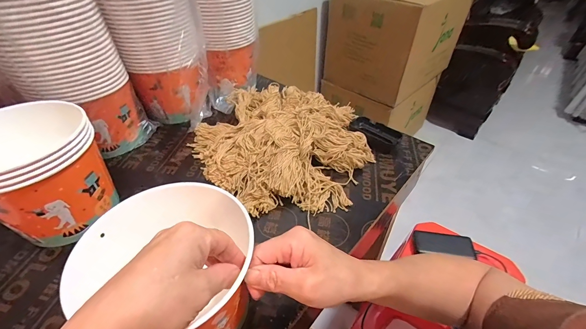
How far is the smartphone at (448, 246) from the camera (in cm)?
76.4
